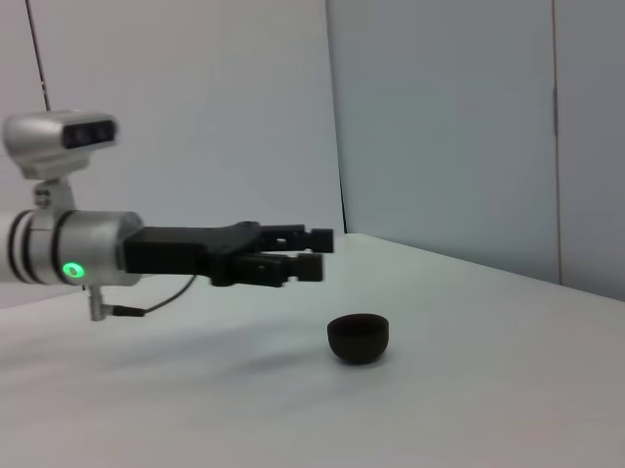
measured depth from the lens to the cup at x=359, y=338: 467 millimetres.
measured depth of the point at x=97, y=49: 738 millimetres.
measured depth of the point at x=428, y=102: 745 millimetres.
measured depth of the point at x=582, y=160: 589 millimetres.
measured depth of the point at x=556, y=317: 537 millimetres.
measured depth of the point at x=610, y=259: 587 millimetres.
